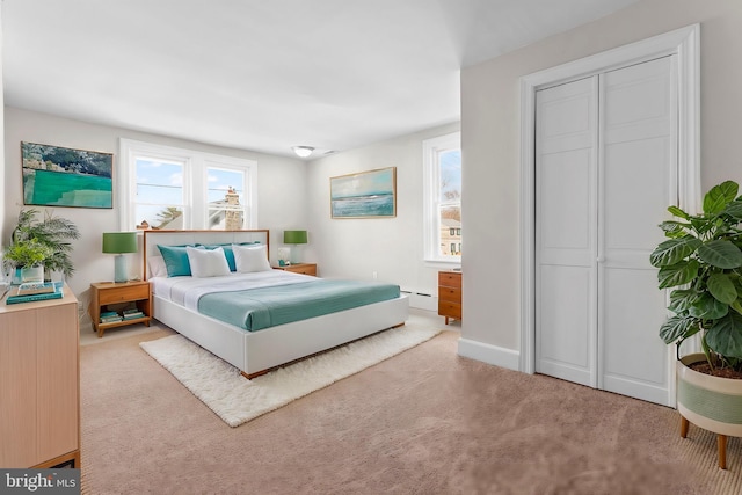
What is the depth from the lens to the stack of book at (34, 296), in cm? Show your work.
Edge pixels: (6, 296), (63, 289)
Actual size across the line of sight: about 26.3 cm
Size in pixels = sqrt((63 - 6)^2 + (296 - 289)^2) = 57 px
Focal length: about 350 px
Distance from the camera = focal length * actual size / size in pixels = 350 * 26.3 / 57 = 161.5 cm
